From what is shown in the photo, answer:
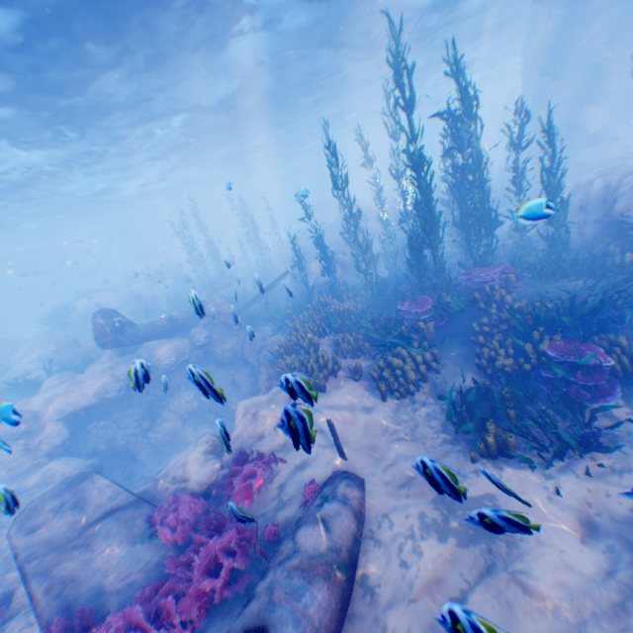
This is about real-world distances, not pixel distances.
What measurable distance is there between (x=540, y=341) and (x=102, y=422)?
18410 millimetres

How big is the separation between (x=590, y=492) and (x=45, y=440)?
57.5 ft

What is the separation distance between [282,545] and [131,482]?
13.3 meters

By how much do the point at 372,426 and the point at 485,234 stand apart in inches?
289

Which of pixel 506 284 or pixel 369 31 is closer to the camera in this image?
pixel 506 284

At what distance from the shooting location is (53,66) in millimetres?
12062

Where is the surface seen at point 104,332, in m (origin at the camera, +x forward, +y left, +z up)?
(14.08, 9.44, -0.73)

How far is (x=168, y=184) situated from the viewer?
40.4 meters

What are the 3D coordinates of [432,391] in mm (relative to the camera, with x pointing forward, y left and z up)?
(8047, -2955, -1899)

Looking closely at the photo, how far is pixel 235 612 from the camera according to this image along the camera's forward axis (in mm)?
4746

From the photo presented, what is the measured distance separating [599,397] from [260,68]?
2095 centimetres

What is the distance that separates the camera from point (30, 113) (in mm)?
14633

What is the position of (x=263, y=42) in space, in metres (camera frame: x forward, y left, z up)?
(15.02, 2.51, 13.02)

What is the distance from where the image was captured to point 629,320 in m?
7.30

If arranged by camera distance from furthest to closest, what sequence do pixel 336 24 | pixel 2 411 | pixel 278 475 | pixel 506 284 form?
pixel 336 24, pixel 506 284, pixel 278 475, pixel 2 411

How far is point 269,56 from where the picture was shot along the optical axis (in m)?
16.6

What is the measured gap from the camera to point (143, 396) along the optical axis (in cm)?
1659

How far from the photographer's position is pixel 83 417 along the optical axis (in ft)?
48.4

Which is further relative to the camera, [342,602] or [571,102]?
[571,102]

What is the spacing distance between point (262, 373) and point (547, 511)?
350 inches

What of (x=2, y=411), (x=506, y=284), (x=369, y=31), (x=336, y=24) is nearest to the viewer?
(x=2, y=411)

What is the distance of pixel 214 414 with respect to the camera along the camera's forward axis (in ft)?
56.1

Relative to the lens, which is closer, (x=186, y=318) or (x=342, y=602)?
(x=342, y=602)
